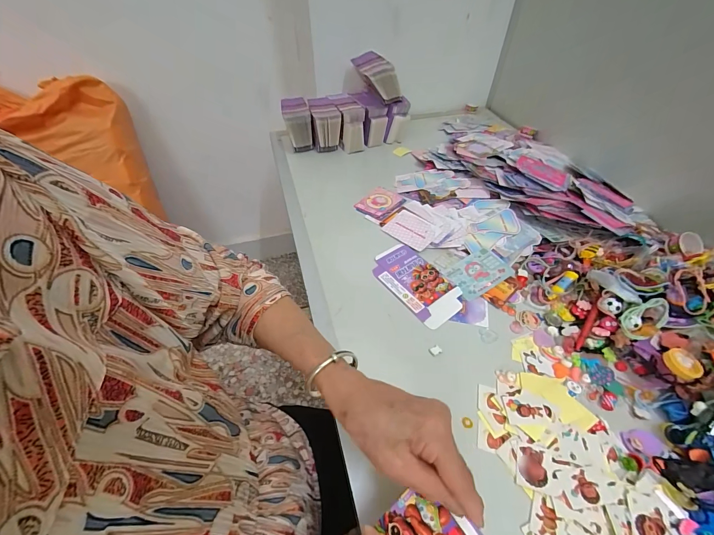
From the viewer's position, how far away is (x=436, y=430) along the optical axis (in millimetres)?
222

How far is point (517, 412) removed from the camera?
0.347 meters

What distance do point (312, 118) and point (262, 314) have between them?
0.538 meters

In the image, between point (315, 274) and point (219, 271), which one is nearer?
point (219, 271)

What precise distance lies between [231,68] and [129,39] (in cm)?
28.5

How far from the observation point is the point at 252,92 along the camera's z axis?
1075 mm

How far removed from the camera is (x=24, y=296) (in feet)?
0.479

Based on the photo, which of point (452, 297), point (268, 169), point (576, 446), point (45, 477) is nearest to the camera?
point (45, 477)

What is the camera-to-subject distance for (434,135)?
0.855m

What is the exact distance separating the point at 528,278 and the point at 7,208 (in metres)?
0.540

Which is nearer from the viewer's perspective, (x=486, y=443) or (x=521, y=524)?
(x=521, y=524)

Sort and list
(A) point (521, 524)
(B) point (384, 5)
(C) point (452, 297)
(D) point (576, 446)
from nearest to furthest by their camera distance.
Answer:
(A) point (521, 524), (D) point (576, 446), (C) point (452, 297), (B) point (384, 5)

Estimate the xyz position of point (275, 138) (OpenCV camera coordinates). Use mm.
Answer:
(-205, -323, 786)

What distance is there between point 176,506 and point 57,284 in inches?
5.68

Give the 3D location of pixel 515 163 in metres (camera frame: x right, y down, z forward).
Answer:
(0.307, -0.202, 0.608)

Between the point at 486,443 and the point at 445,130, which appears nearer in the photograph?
the point at 486,443

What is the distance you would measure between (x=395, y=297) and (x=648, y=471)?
1.033 ft

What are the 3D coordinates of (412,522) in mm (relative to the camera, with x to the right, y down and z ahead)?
(42, 193, 238)

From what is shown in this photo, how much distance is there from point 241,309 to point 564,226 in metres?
0.493

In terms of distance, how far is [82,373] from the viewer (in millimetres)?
153

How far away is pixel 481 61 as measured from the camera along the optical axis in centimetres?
104.3

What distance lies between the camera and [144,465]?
0.177 metres

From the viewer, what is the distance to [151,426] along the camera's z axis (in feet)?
0.607
